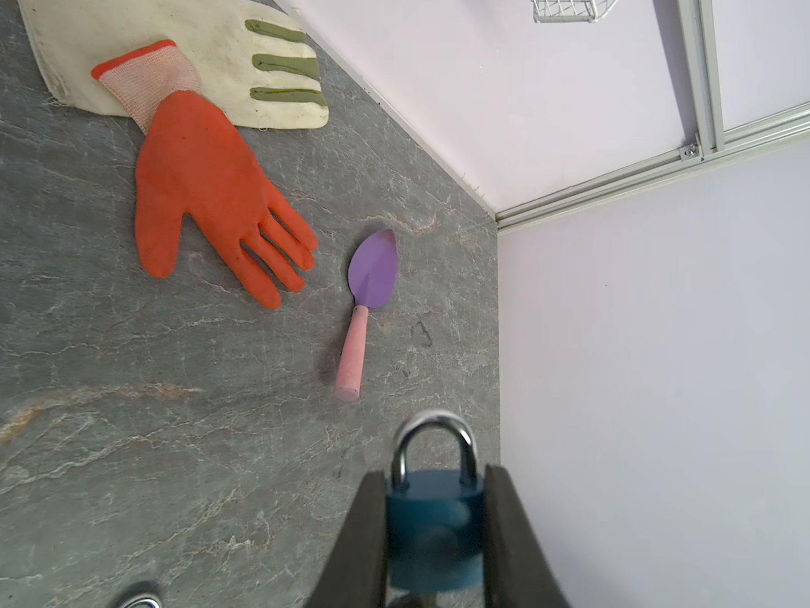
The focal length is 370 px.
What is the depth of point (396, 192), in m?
0.546
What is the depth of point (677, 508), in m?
0.531
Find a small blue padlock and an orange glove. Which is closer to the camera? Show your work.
Small blue padlock: pixel (436, 501), depth ≈ 7.9 cm
Orange glove: pixel (199, 176), depth ≈ 30.5 cm
Depths: 7.9 < 30.5
Answer: small blue padlock
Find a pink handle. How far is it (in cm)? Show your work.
Location: (350, 365)
Endpoints: (345, 402), (357, 305)
Size in the image = √((357 - 345)² + (402 - 305)²) = 98 px
Real size ≈ 10.3 cm
Depth = focal length × real size / size in the image = 370 × 10.3 / 98 = 38.9 cm
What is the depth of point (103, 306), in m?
0.258
